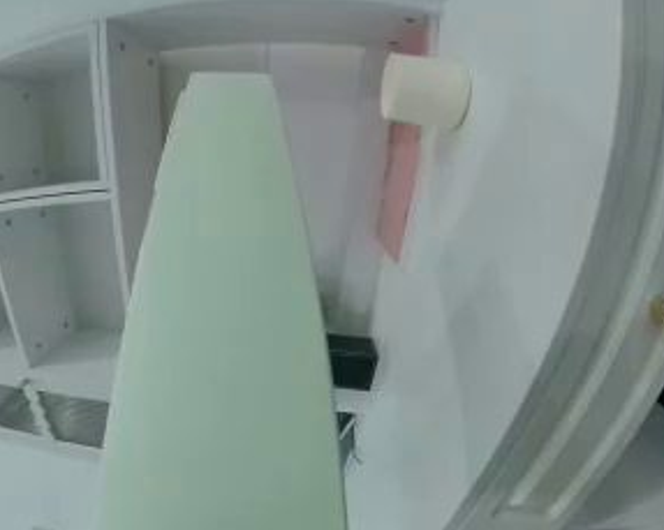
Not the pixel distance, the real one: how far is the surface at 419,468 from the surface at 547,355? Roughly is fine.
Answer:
25 cm
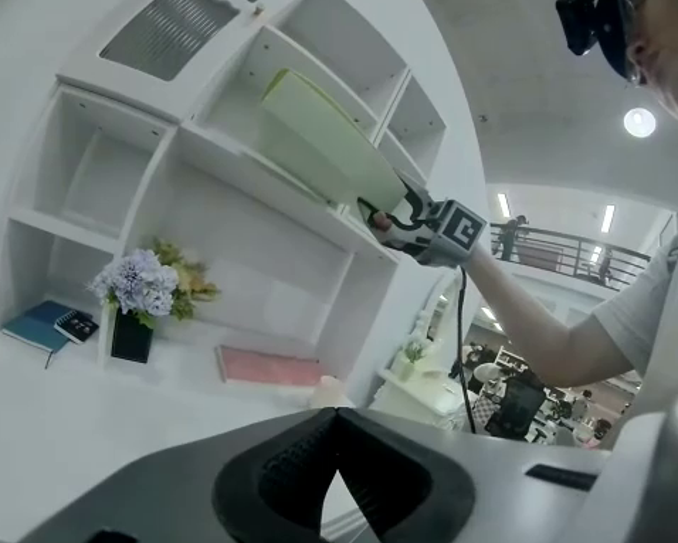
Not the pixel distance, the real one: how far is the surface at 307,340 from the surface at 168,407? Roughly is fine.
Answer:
59 cm
